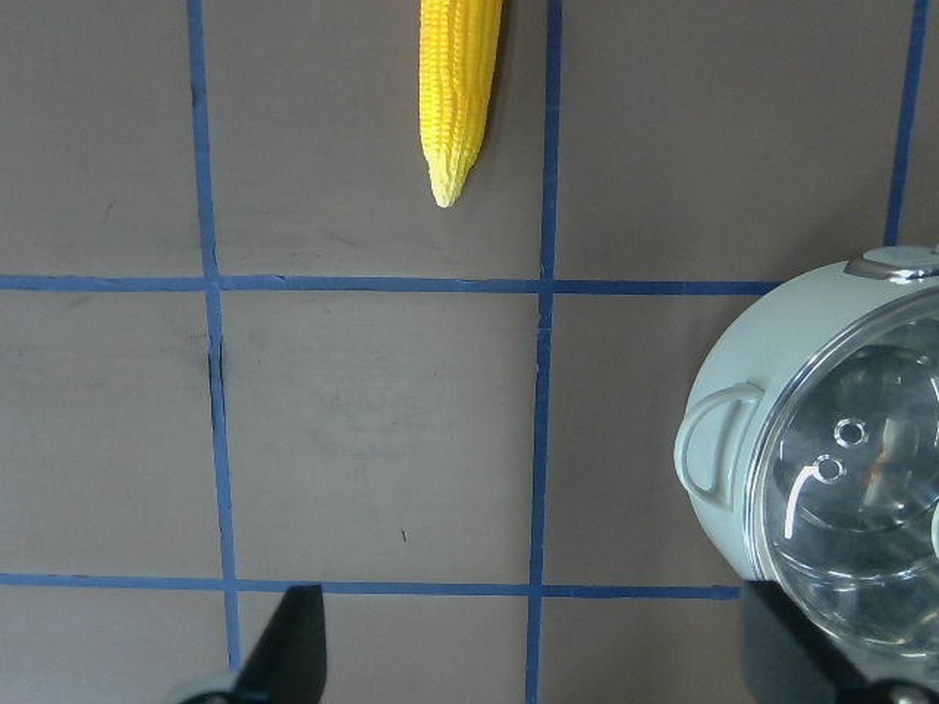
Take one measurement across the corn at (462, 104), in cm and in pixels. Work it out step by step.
Real size: about 4.3 cm
Edge pixels: (420, 104), (487, 104)
Apparent size = 487 - 420 = 67 px
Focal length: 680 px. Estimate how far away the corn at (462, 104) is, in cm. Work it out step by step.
Distance = focal length * real size / apparent size = 680 * 4.3 / 67 = 43.6 cm
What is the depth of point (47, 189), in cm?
47.7
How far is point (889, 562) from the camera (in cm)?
45.1
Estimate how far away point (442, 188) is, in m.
0.45
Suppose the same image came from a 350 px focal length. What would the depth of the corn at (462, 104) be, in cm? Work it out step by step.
Distance = focal length * real size / apparent size = 350 * 4.3 / 67 = 22.5 cm
